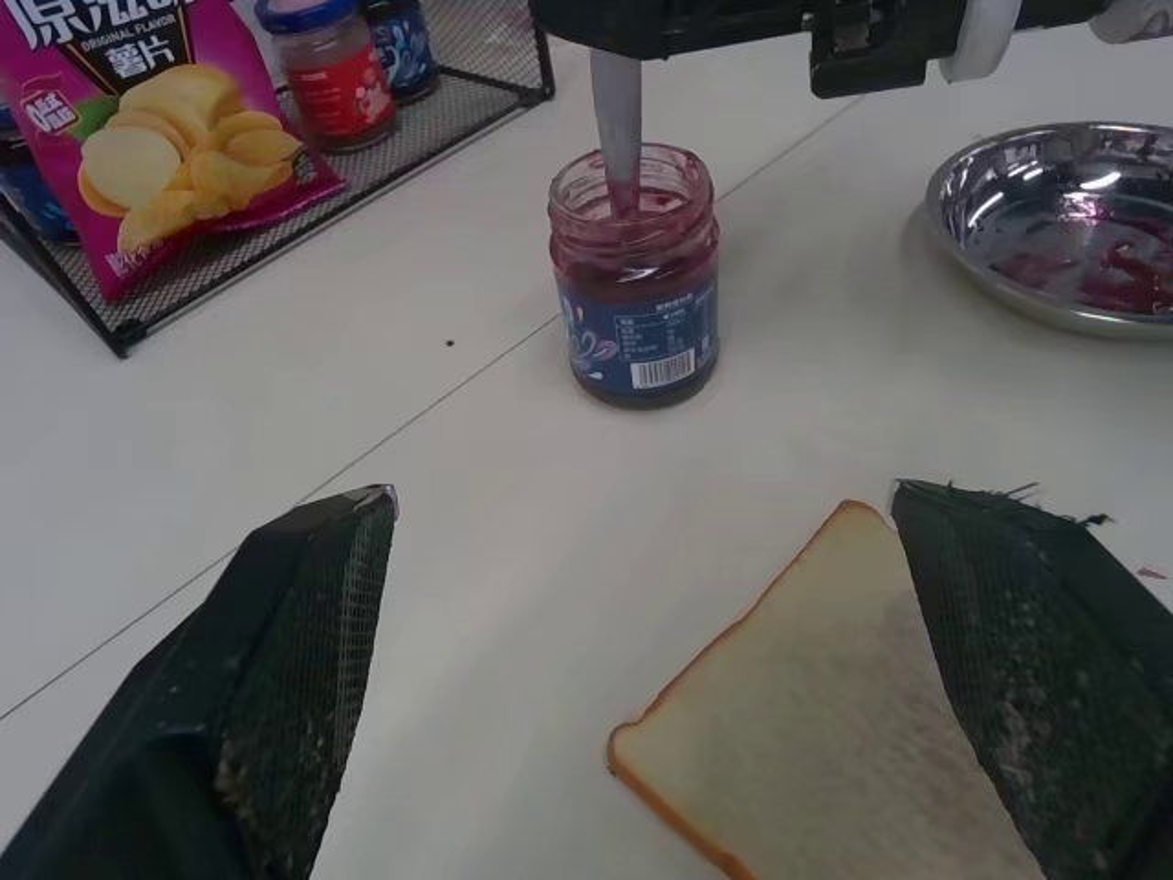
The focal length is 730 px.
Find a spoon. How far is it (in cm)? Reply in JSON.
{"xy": [618, 125], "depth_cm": 22.8}
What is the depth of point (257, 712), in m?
0.061
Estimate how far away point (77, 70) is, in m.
0.300
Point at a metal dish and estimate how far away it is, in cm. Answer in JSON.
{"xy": [1063, 220], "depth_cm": 30.7}
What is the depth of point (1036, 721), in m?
0.070
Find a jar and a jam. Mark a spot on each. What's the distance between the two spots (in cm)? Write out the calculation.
Jar: at (636, 275), depth ≈ 22.7 cm
Jam: at (633, 219), depth ≈ 22.5 cm
Gap across the image ≈ 1.7 cm
Depth gap = 22.7 - 22.5 = 0.2 cm
Straight-line distance = √(gap across the image² + depth gap²) = √(1.7² + 0.2²) = 1.7 cm
